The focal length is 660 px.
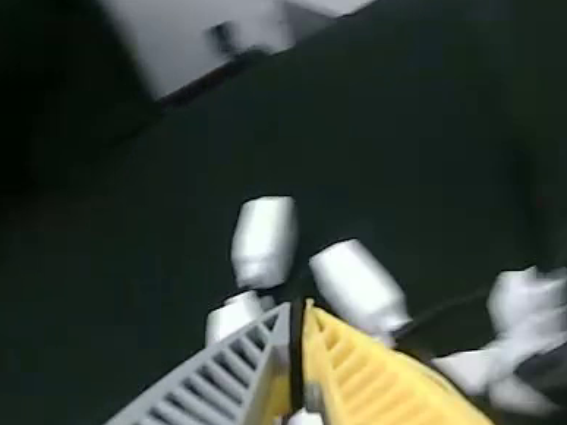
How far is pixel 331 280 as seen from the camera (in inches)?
13.17

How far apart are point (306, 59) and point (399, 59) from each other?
82 mm

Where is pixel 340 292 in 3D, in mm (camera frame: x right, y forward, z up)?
(28, 329, -40)

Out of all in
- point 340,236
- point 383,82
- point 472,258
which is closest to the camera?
point 472,258

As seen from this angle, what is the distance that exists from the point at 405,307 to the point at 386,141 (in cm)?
14.5

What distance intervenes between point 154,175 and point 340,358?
40.3 centimetres

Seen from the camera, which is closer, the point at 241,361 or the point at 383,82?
the point at 241,361

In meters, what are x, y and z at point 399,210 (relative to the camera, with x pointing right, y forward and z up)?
(0.070, 0.397, 0.001)

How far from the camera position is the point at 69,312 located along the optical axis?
41.9cm

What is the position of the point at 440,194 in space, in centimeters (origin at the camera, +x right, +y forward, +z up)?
(9.5, 39.7, 1.1)

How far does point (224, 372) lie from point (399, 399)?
0.089ft

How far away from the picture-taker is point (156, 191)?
483 millimetres

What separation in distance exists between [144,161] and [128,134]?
0.157 feet

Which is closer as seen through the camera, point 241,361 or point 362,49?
point 241,361

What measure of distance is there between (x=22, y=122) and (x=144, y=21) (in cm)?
98.5

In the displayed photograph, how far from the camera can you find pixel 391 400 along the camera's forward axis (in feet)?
0.321

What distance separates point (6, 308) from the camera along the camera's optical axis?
439 mm

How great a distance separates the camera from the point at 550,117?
417mm

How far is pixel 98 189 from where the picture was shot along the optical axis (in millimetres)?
505

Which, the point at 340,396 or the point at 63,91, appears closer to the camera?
the point at 340,396

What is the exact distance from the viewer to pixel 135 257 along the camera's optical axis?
17.24 inches

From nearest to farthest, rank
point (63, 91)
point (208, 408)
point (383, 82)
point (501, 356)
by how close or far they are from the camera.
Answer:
point (208, 408) → point (501, 356) → point (383, 82) → point (63, 91)

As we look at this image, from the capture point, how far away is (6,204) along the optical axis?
0.527 metres
